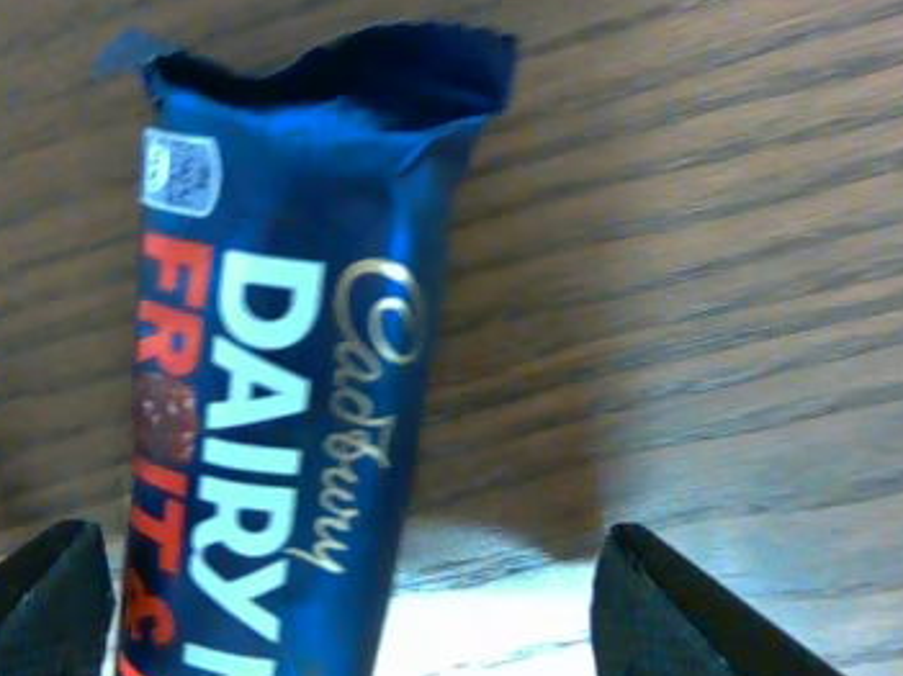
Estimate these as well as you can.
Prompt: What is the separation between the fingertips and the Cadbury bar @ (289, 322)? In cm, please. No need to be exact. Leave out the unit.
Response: 3

